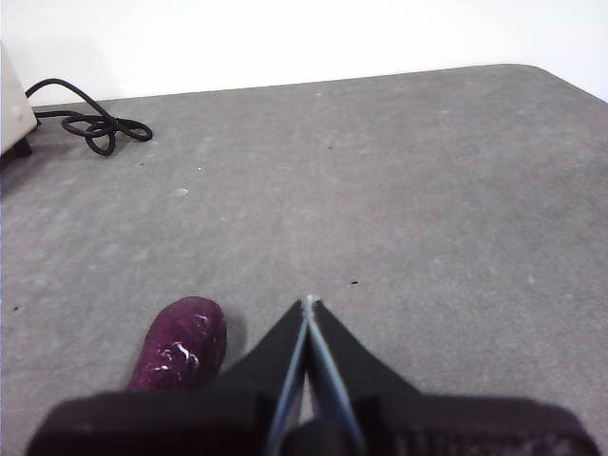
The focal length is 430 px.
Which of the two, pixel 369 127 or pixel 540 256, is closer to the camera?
pixel 540 256

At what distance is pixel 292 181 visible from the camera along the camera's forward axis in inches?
17.65

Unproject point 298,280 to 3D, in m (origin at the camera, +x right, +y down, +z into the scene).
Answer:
(-0.010, 0.040, 0.318)

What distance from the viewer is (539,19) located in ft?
2.38

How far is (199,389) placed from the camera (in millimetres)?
215

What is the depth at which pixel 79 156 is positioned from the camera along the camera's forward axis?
1.775ft

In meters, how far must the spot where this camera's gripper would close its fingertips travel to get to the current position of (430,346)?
0.15

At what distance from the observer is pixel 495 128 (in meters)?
0.53

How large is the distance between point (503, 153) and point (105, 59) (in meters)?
0.63

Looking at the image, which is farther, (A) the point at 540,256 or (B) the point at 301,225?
(B) the point at 301,225

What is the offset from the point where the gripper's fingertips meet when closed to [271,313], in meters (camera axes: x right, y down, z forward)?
(-0.028, 0.033, 0.159)

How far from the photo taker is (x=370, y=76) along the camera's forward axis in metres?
0.76

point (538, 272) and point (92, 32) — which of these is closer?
point (538, 272)

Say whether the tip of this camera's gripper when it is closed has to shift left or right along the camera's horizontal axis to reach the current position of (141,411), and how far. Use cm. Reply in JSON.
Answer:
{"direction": "left", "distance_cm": 2.1}

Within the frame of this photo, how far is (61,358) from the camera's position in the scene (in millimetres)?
272

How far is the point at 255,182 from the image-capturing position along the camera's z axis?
1.482ft

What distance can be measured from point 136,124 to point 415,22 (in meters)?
0.48

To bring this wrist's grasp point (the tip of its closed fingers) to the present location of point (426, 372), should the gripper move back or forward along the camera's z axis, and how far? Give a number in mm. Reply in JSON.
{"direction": "forward", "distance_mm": 113}

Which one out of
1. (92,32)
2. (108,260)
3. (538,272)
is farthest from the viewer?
(92,32)

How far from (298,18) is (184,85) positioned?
0.22 meters

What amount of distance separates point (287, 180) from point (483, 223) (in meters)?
0.20

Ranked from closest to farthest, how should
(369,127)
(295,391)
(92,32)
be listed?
(295,391)
(369,127)
(92,32)

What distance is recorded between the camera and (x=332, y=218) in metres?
0.38

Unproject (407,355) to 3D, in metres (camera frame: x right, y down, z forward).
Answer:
(0.057, 0.077, 0.257)

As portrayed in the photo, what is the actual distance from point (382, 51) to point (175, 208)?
496mm

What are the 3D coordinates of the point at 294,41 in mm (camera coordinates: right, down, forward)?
(-29, -310, 717)

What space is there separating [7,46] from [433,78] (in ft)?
2.28
